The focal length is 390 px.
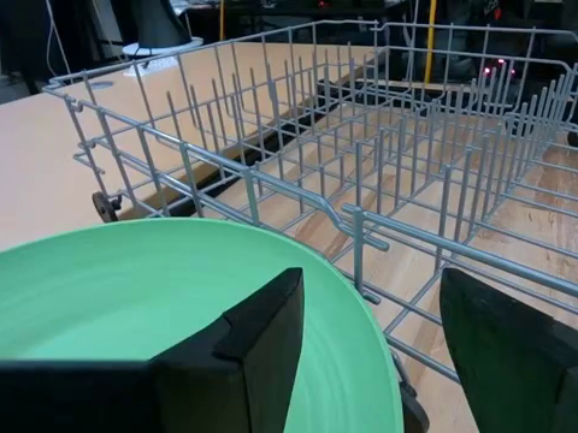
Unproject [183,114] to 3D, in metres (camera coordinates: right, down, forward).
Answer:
(-0.223, -0.218, 0.861)

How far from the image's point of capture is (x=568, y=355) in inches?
2.20

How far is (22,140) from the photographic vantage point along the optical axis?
827 millimetres

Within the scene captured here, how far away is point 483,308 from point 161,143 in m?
0.711

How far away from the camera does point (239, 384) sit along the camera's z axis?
57 mm

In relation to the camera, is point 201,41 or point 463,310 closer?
point 463,310

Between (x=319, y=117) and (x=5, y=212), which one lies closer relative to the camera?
(x=5, y=212)

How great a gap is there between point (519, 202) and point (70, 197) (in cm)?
60.6

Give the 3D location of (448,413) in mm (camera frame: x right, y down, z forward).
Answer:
(107, 133, 250)

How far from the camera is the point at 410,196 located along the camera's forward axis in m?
0.445

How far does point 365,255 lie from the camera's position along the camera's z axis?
39.7 centimetres

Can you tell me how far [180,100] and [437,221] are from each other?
29.20 inches

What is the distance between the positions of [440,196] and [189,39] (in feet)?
6.283

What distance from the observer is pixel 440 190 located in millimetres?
491

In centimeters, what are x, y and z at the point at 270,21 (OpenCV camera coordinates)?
(-9.4, -103.5, 208.0)

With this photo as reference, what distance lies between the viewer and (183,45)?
6.521ft

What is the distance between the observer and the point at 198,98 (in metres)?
0.956

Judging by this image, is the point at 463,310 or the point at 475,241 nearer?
the point at 463,310

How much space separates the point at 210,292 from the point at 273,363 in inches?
7.22

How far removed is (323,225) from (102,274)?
0.255 metres

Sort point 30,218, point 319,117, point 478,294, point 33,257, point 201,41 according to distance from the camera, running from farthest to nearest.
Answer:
point 201,41 → point 319,117 → point 30,218 → point 33,257 → point 478,294

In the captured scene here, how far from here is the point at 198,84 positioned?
1069mm

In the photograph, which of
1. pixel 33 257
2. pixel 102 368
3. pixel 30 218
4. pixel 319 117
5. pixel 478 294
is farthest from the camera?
pixel 319 117
